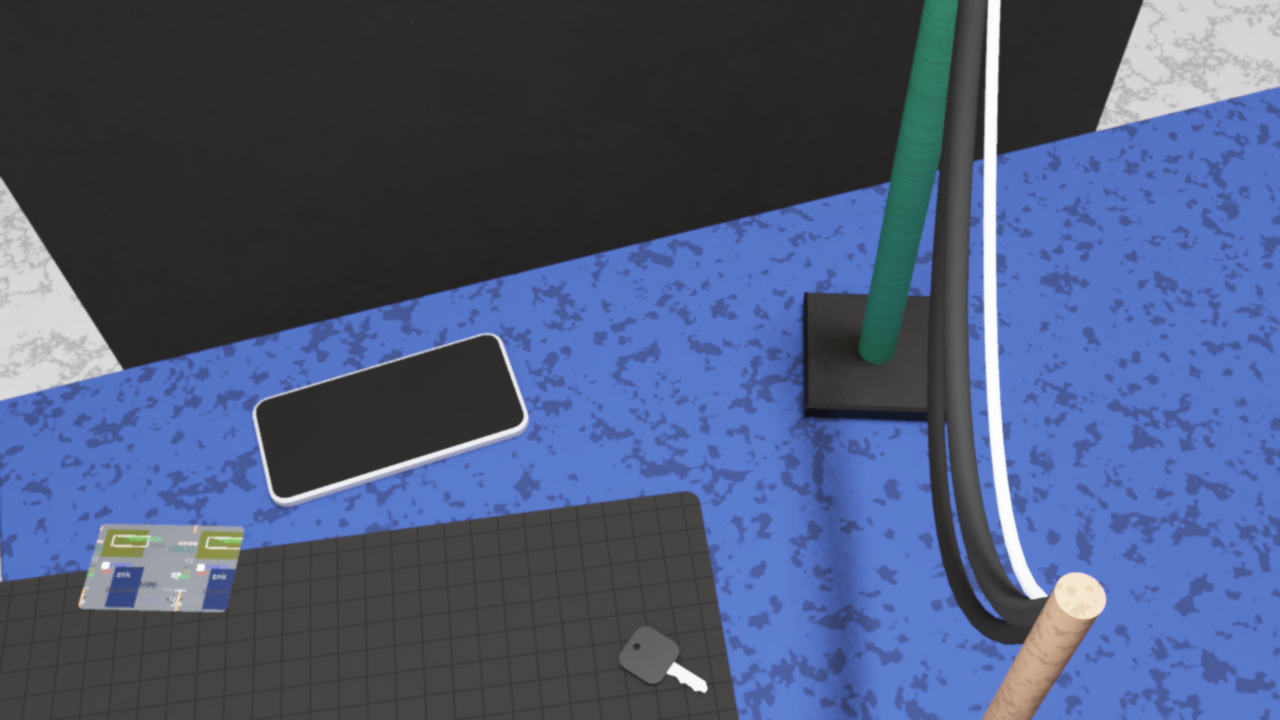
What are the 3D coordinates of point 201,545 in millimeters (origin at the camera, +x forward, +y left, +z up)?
(786, 257, -109)

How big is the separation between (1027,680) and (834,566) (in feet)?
1.224

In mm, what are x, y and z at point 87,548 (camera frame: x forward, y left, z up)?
(789, 325, -111)

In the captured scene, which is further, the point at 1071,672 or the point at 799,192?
the point at 799,192

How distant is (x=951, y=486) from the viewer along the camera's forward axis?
2.610 feet

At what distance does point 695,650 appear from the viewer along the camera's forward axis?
0.743 metres

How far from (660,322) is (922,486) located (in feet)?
0.646

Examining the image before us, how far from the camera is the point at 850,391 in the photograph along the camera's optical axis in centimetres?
81.7

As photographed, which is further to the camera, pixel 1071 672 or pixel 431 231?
pixel 431 231

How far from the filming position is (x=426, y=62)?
104.0 cm

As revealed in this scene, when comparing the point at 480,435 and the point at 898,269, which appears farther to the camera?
the point at 480,435

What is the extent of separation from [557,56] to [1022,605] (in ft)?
2.499

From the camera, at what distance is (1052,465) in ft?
2.629

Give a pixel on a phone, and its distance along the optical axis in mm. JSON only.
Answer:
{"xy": [388, 419], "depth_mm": 823}

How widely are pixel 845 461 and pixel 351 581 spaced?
299 millimetres

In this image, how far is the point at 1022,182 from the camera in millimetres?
924

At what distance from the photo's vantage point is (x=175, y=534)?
0.790 metres

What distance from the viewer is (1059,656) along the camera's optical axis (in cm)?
37.7
